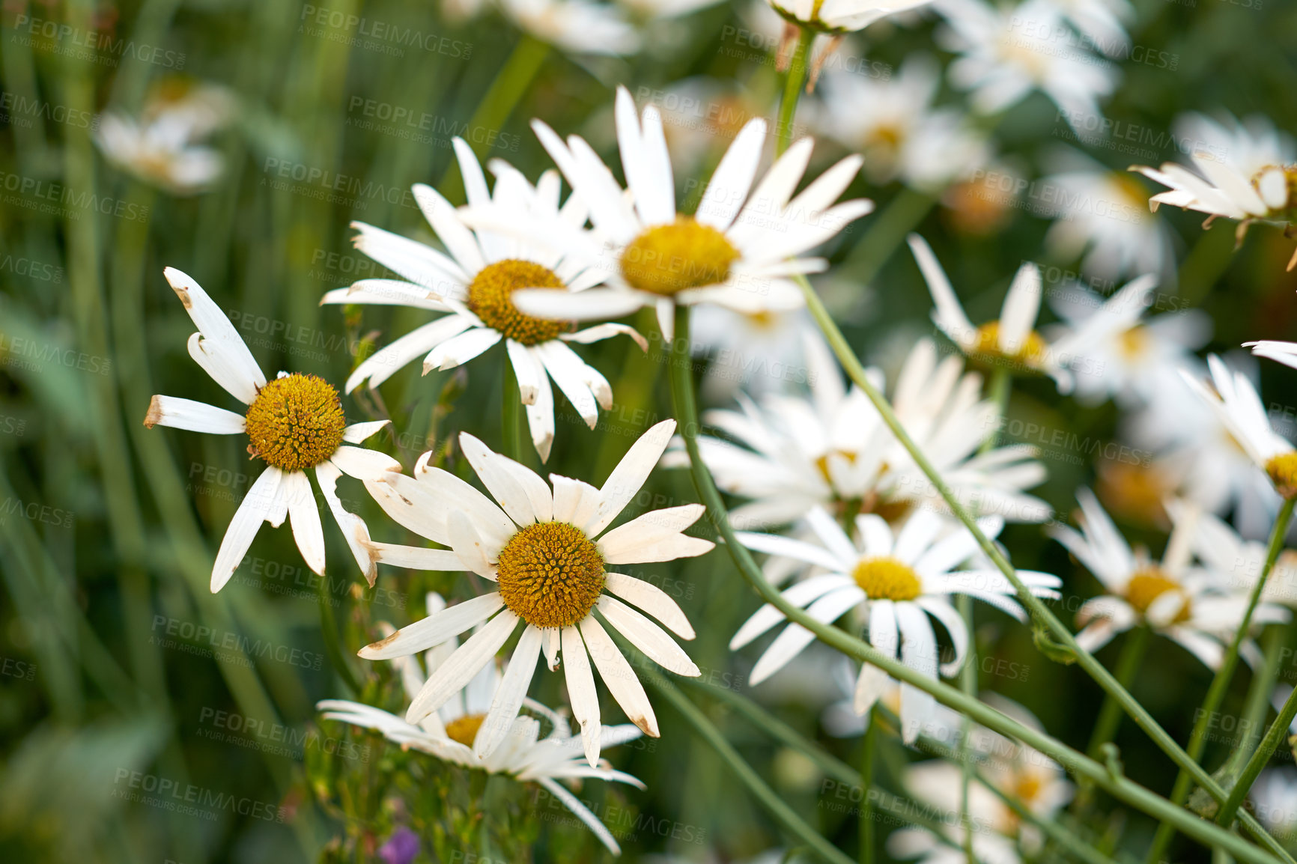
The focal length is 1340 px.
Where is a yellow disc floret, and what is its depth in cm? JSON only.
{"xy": [677, 257], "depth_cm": 24.4}
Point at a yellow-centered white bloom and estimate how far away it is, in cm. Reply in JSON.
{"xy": [680, 242], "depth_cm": 24.8}
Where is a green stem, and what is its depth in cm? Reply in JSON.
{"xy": [745, 770], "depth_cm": 27.2}
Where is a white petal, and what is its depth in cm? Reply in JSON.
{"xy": [435, 628], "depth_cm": 25.6}
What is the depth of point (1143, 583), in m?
0.34
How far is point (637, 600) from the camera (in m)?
0.26
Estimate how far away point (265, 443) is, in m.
0.26
